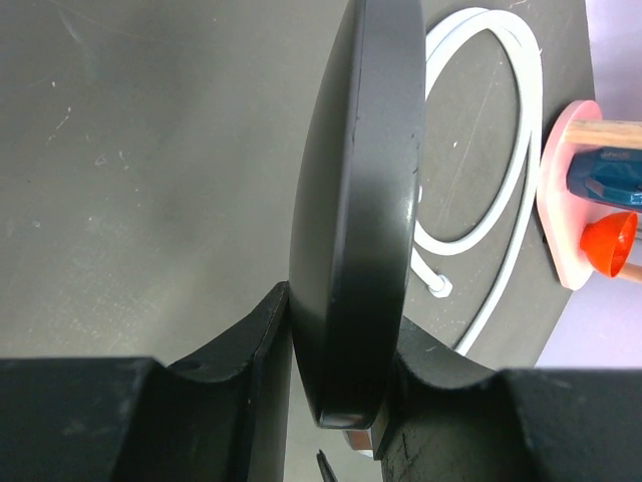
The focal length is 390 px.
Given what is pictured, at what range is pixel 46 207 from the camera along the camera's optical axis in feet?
0.642

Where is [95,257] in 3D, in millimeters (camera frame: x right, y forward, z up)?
(-128, 217, -9)

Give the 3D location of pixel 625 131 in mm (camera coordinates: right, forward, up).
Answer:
(351, 454, 130)

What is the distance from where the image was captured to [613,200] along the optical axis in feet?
1.584

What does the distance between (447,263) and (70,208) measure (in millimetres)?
377

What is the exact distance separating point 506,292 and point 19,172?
590mm

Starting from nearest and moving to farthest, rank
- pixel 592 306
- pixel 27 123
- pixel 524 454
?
pixel 524 454, pixel 27 123, pixel 592 306

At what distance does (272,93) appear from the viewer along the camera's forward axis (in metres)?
0.258

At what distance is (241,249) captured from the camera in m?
0.275

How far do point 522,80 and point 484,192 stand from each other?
0.423 feet

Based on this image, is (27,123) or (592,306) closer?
(27,123)

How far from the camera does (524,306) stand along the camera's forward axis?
0.651m

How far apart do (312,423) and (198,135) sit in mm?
288

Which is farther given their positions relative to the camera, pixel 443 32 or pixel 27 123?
pixel 443 32

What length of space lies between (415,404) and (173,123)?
213 mm

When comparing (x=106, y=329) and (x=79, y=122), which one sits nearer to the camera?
(x=79, y=122)

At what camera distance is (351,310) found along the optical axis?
0.077m

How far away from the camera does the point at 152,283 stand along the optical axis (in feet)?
0.792

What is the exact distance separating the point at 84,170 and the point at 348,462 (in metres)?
0.401

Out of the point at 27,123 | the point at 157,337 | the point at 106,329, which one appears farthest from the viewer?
the point at 157,337

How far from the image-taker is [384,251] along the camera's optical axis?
2.95 inches

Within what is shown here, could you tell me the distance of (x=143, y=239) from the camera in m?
0.231

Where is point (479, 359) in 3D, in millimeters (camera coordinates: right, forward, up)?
(234, 593, -180)
